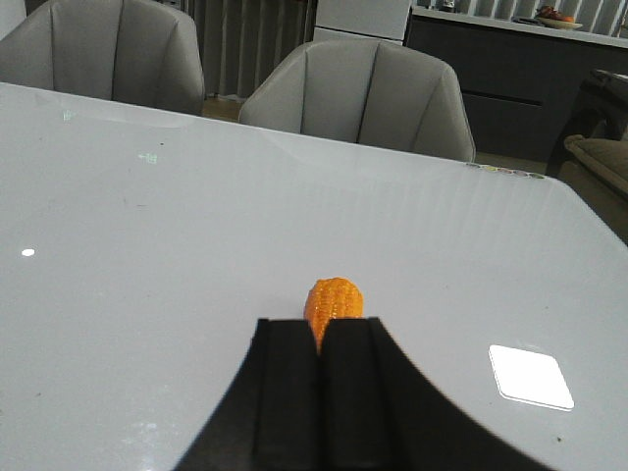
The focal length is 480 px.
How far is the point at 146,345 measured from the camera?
0.359 meters

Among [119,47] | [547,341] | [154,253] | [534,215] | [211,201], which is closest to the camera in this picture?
[547,341]

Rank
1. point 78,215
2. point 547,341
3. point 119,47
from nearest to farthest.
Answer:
point 547,341 < point 78,215 < point 119,47

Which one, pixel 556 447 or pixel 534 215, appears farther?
pixel 534 215

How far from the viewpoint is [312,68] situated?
102.9 centimetres

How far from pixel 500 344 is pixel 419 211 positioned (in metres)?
0.265

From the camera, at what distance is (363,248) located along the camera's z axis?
0.539m

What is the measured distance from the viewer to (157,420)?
0.304 metres

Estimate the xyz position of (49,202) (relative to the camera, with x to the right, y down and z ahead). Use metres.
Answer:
(-0.285, -0.024, 0.532)

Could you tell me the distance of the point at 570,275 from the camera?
55.1 centimetres

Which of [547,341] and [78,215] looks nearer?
[547,341]

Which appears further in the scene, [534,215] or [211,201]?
[534,215]

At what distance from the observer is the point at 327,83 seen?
1034 mm

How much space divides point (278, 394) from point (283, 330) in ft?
0.082

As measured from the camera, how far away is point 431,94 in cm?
99.9

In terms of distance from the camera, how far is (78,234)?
0.482 meters

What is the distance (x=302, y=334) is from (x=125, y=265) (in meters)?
0.374

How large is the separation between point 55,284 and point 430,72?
83.6 centimetres

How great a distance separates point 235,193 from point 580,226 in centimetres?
48.4

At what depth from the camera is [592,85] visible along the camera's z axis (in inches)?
80.23

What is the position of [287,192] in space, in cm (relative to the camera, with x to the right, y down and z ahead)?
(-3.1, -4.2, 65.0)

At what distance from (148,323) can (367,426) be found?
329mm

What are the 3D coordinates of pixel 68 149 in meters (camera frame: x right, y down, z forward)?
(-0.335, -0.103, 0.671)
